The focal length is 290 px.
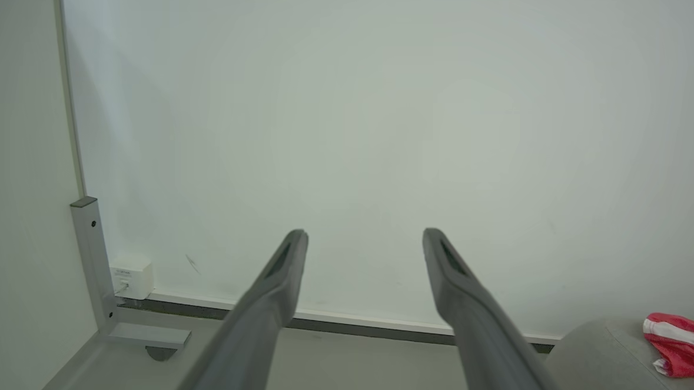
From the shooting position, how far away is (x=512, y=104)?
2.046 ft

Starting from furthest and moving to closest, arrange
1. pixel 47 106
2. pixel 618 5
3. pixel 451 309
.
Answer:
pixel 618 5, pixel 47 106, pixel 451 309

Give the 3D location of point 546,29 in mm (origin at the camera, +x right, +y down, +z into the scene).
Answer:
(407, -339, 574)

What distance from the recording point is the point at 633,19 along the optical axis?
0.56 metres

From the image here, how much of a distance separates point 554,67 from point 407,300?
2.185ft

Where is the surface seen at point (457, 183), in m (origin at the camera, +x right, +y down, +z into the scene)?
(0.266, -0.027, 0.682)

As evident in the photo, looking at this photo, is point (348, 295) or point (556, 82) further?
point (348, 295)

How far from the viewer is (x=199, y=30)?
22.87 inches

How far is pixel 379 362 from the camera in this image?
0.75 meters

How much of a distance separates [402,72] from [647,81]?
562 mm

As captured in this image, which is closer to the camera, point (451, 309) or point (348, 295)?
point (451, 309)

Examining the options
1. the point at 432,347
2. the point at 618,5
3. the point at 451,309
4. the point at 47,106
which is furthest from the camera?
the point at 432,347

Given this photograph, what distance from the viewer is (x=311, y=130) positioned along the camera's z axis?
2.111ft

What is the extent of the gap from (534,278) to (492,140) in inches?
17.01

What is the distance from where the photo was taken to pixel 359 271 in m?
0.76

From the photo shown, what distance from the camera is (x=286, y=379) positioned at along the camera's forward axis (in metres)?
0.66

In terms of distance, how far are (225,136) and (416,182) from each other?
444 mm

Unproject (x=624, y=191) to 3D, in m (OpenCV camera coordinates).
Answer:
(0.716, -0.012, 0.687)

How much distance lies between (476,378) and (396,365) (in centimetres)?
81.4

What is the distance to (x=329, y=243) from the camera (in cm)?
73.2

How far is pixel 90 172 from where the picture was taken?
26.12 inches

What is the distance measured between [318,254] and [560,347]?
605 millimetres

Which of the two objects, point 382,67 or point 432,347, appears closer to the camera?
point 382,67
